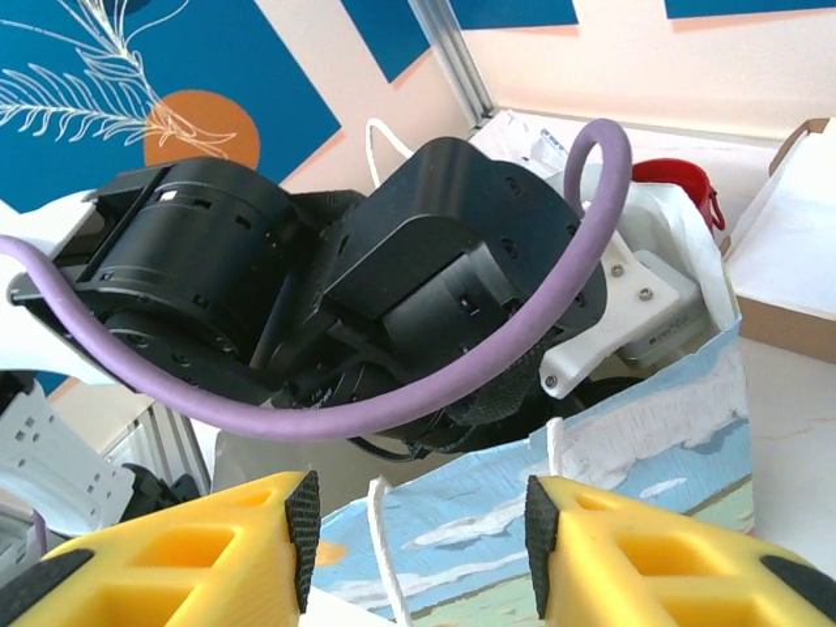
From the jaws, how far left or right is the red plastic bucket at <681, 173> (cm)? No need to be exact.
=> 22 centimeters right
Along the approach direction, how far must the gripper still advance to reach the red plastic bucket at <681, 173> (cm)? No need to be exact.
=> 37 centimeters
